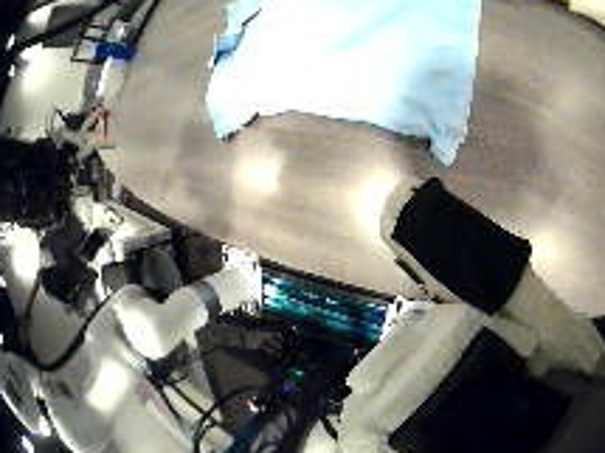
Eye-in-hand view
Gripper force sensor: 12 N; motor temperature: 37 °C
### Distance between the table seen at (322, 181) and the point seen at (336, 40) please
Answer in a sentence.
The actual distance between the table seen at (322, 181) and the point seen at (336, 40) is close to 9.2 in.

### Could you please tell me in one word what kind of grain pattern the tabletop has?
Woodgrain

### What's the camera depth reading for pixel (353, 274)? Answer in a sentence.
From the viewpoint of this photo, pixel (353, 274) is 13.1 in away.

### Please report the distance between the lens and the point seen at (336, 40). Answer in a sentence.
The estimated depth of the point seen at (336, 40) from the camera is 10.6 in.

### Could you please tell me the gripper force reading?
It is 12 N.

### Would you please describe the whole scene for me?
A light blue cloth lies on a wood-look table with rounded edges, and bright reflections shine on the surface. In the lower part of the view there are white and black robotic parts, along with dark cables and a strip with a teal glow. More equipment and clutter can be seen along the left side.

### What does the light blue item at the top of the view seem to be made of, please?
It seems to be made of soft fabric.

